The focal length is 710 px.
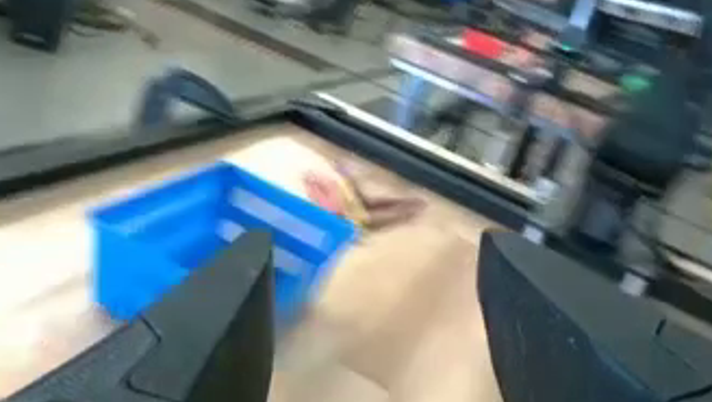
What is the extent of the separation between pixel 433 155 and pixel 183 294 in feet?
2.572

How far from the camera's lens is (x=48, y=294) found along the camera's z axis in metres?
0.391

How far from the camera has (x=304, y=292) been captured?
1.490 feet

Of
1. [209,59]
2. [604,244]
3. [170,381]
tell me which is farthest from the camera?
[209,59]

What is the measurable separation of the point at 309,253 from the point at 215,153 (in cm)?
22.2

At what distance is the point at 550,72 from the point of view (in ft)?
6.222

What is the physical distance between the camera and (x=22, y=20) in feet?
11.059

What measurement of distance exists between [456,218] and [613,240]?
16.1cm

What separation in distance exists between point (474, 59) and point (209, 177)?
58.20 inches

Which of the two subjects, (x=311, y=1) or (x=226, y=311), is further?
(x=311, y=1)

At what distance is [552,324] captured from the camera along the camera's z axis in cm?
8.3

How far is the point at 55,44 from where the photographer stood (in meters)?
3.414

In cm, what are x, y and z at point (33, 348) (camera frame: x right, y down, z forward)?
(-16.2, 7.4, 35.1)

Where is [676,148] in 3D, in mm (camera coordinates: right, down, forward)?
(302, -50, 676)

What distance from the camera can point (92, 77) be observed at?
3.308 m

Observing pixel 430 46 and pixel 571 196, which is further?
pixel 430 46

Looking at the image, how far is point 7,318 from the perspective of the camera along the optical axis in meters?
0.363

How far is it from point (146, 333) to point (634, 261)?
0.724 metres

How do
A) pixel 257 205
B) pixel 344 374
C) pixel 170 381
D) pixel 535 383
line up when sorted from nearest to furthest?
pixel 170 381
pixel 535 383
pixel 344 374
pixel 257 205

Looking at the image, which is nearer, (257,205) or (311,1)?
(257,205)

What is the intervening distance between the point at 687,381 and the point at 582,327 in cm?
1.3

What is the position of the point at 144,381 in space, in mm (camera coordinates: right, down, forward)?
(-18, 16, 62)

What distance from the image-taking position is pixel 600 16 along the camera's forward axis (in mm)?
365
